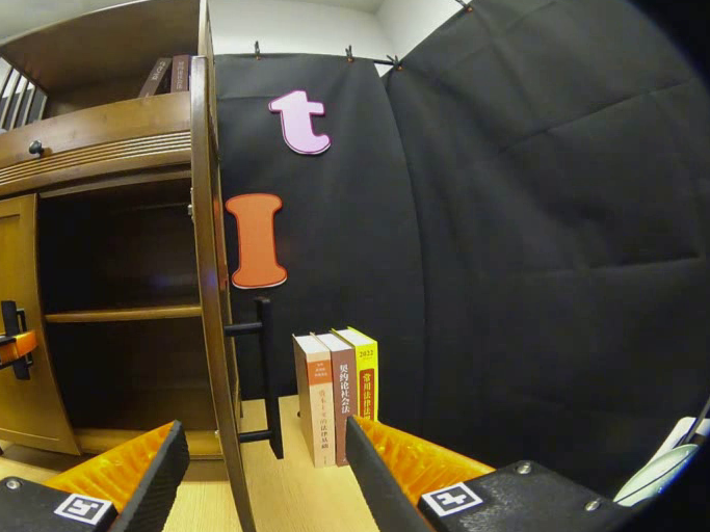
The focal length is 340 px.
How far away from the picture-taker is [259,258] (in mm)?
937

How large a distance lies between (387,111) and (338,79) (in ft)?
0.78

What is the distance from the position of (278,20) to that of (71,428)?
2.13 meters

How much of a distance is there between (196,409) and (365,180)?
36.06 inches

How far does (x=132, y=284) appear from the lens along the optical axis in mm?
660

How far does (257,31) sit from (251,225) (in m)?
1.31

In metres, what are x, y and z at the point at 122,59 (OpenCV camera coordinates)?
(-0.611, -0.710, 0.606)

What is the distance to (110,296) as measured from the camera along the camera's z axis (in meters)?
0.64

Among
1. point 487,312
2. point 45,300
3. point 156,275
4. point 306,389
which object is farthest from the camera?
point 487,312

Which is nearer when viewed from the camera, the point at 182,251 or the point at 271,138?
the point at 182,251

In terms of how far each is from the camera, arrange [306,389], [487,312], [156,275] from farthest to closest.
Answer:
[487,312], [156,275], [306,389]

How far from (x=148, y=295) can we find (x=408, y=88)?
4.103 ft

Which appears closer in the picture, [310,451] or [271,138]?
[310,451]

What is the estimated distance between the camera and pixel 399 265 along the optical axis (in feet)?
3.60

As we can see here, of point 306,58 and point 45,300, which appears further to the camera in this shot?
point 306,58

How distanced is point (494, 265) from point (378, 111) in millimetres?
744

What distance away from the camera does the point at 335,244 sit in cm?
103.1

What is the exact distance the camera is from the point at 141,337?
0.68 metres

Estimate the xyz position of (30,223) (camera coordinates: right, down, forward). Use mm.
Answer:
(-493, -81, 326)

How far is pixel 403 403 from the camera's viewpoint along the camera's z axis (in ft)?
3.51

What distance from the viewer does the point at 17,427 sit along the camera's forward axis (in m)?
0.28

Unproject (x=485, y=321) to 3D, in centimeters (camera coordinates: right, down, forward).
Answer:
(41.2, 18.5, 95.6)

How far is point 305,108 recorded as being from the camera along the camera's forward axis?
1043mm
